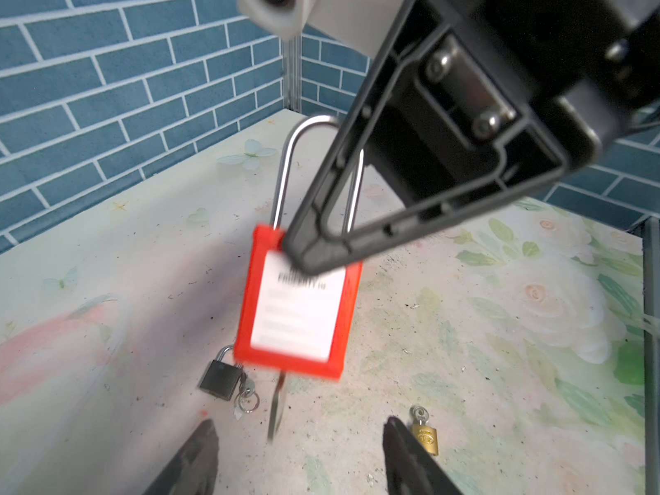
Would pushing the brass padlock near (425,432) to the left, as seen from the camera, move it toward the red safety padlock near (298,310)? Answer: Yes.
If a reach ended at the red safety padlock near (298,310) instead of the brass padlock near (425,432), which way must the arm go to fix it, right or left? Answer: Right.
